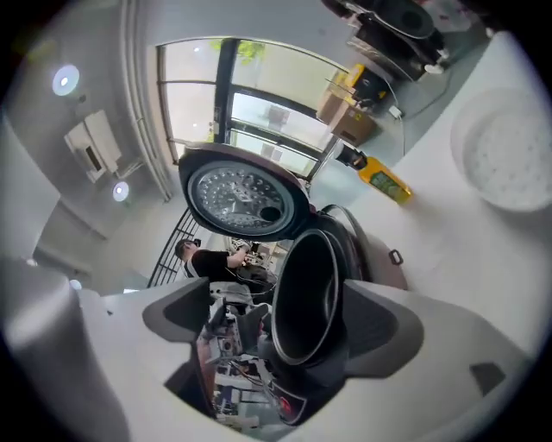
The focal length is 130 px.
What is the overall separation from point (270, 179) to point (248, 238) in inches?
8.48

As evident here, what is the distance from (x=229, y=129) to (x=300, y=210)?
3299 millimetres

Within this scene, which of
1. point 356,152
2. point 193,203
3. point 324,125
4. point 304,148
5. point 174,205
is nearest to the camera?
point 356,152

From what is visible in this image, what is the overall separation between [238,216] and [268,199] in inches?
3.89

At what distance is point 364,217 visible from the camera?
14.11 inches

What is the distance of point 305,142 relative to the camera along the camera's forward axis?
2580 millimetres

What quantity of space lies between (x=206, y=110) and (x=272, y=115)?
1.52 m

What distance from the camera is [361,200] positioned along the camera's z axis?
0.40 m

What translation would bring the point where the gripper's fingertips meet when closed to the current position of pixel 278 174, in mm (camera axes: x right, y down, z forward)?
(9, -119, 84)

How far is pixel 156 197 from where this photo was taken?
3968mm

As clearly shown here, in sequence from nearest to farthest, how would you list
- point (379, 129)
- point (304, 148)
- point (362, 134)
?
point (379, 129), point (362, 134), point (304, 148)

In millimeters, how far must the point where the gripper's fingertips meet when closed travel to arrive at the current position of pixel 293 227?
199

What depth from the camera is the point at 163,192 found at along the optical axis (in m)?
3.81

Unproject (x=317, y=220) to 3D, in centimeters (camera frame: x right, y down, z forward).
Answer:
(7.9, 0.4, 24.5)

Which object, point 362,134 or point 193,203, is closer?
point 193,203

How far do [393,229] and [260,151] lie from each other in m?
3.26

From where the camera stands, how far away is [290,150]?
2.81 metres

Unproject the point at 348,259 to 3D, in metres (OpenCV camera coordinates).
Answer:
(0.086, 0.049, 0.141)

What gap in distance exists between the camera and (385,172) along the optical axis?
0.20 metres

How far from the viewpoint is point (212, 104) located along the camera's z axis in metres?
2.08

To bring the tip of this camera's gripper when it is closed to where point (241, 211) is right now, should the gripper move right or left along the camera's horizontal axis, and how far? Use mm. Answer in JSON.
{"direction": "left", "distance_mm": 73}

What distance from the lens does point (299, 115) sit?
2120 mm

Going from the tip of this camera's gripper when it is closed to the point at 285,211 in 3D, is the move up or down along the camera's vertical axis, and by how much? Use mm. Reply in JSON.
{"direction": "up", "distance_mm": 67}

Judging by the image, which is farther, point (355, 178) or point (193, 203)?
point (355, 178)

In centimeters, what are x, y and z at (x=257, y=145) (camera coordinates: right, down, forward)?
(-45.9, -174.3, 284.5)

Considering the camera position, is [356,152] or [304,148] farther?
[304,148]

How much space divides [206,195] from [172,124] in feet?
14.14
